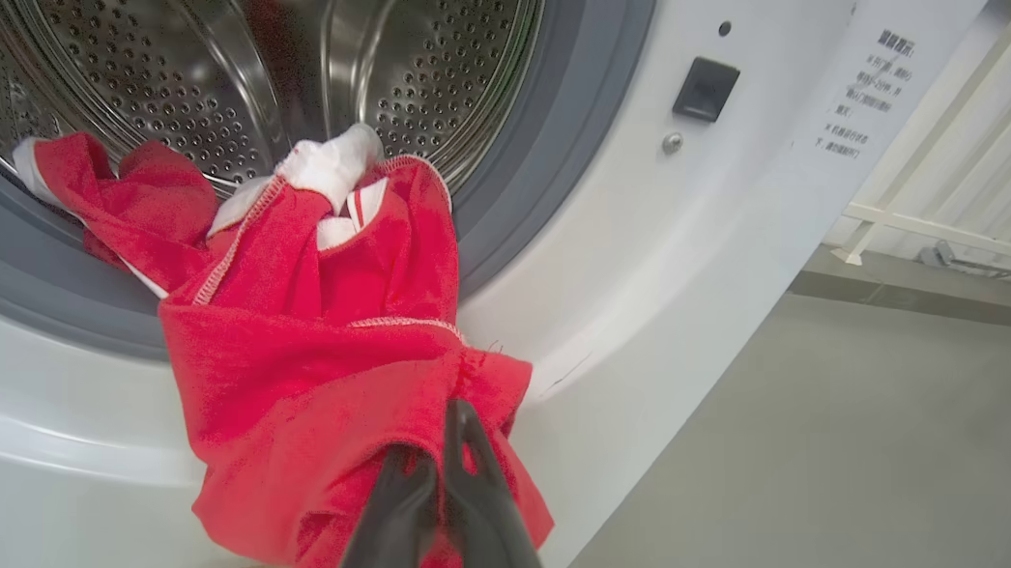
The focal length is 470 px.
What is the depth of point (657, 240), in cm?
22.9
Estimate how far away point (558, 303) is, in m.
0.249
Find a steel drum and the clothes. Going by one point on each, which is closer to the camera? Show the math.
Steel drum: at (255, 59), depth ≈ 41.1 cm
Clothes: at (303, 385), depth ≈ 17.9 cm
Comparison: 17.9 < 41.1
Answer: clothes
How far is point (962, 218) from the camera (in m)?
1.319
